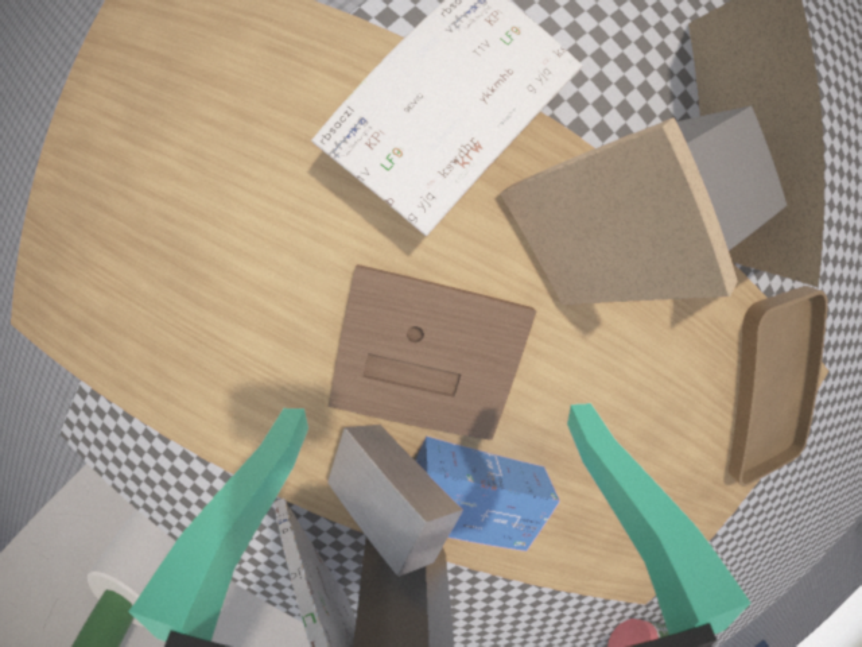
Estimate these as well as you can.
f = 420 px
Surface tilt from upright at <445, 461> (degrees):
0
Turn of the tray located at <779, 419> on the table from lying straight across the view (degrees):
76
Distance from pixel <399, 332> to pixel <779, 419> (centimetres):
33
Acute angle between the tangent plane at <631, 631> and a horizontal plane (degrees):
90
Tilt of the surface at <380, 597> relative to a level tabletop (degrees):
90
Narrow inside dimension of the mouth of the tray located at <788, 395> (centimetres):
8
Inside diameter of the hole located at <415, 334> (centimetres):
1
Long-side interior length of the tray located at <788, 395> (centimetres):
15
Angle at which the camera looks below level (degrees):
73
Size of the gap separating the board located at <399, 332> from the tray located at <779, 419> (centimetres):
16
